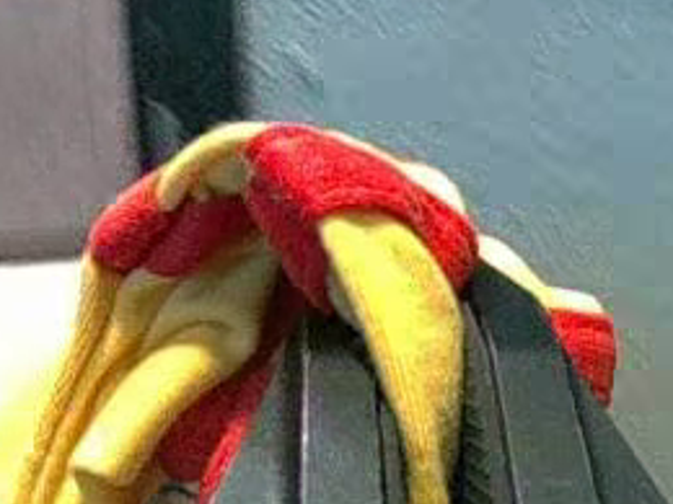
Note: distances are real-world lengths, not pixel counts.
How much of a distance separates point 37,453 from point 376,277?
4.7 centimetres

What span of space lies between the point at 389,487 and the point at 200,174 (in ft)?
0.12

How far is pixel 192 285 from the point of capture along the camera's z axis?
107 mm

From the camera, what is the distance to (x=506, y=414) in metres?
0.08

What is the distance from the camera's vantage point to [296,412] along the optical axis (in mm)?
83

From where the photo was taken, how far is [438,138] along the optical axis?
30.0 centimetres

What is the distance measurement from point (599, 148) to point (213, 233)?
0.23 m

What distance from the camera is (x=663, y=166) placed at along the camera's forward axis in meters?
0.31

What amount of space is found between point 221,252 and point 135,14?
0.664 ft

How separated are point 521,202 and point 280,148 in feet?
0.75

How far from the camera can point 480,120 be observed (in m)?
0.30

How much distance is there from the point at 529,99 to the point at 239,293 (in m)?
0.21

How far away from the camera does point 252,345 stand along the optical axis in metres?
0.10

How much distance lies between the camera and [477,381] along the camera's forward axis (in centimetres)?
8.3

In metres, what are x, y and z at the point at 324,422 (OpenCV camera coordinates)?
(-0.001, 0.013, 0.080)

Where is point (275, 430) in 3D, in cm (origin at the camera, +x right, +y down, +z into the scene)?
(-0.5, 1.3, 8.2)

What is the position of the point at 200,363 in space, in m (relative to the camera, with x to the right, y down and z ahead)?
(-0.013, 0.011, 0.103)

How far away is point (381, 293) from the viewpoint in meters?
0.08
